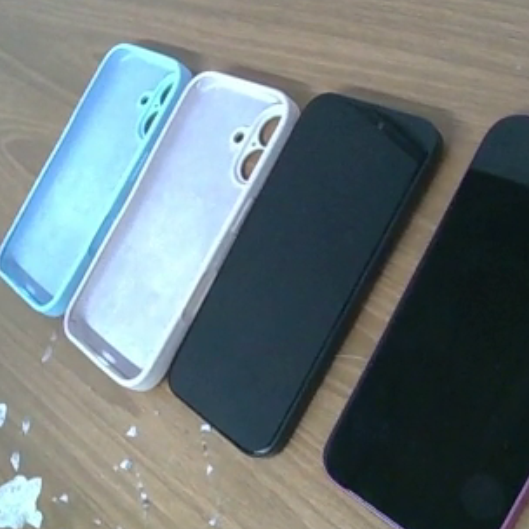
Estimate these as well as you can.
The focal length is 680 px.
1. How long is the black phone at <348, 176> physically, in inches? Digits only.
5.7
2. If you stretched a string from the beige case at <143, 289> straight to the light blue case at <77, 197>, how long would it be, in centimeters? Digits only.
8.8
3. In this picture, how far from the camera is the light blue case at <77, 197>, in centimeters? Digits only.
38.0
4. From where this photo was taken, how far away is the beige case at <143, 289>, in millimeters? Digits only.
330
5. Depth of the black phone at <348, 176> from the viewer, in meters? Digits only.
0.273
